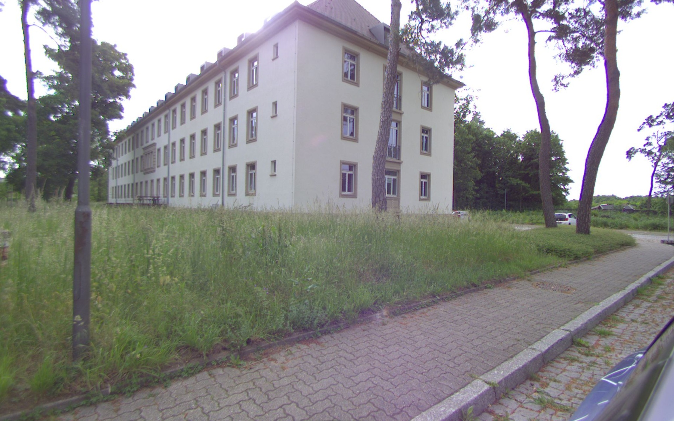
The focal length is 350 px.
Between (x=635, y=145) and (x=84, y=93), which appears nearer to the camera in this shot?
(x=84, y=93)

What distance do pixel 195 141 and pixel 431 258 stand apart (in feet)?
98.1

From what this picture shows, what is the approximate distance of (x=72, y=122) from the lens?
39.6m

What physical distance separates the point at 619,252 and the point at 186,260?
14.2 m

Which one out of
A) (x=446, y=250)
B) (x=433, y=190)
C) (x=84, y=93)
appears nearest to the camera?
(x=84, y=93)

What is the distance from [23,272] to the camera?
121 inches

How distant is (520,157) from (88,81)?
7651cm

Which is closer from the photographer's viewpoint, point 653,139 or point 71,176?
point 71,176

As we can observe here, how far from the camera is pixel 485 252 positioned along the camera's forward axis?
7699mm

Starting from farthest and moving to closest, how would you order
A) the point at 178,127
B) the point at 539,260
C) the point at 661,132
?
the point at 661,132, the point at 178,127, the point at 539,260

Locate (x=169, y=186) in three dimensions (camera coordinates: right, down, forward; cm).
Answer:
(-1758, -204, 3763)

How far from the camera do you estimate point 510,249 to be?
8.47 m

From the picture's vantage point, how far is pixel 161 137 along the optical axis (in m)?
40.3

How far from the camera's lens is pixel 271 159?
70.6ft

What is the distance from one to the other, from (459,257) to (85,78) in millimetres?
6495

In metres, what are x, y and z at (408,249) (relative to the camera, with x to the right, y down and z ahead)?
(1.54, 0.84, 7.04)

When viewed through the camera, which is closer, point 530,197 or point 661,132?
point 661,132

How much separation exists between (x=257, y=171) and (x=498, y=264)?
18.0 meters

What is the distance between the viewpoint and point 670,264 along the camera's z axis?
999 cm

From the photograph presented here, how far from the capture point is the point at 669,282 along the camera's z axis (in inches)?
310

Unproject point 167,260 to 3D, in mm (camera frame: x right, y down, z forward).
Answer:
(-2017, 636, 4264)

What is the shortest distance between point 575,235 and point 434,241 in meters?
8.94

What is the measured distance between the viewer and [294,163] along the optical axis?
19588mm
